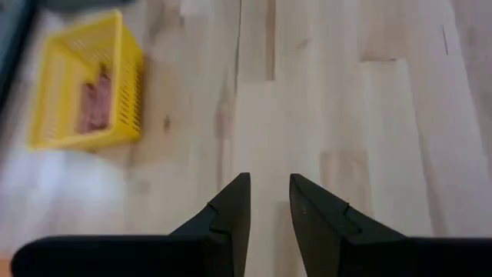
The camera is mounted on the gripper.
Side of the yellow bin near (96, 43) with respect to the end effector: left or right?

Left

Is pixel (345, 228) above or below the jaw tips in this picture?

Below

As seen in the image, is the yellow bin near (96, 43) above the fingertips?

Yes

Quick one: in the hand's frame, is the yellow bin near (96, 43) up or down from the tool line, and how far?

Up 65 mm

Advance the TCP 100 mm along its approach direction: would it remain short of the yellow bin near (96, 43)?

Yes

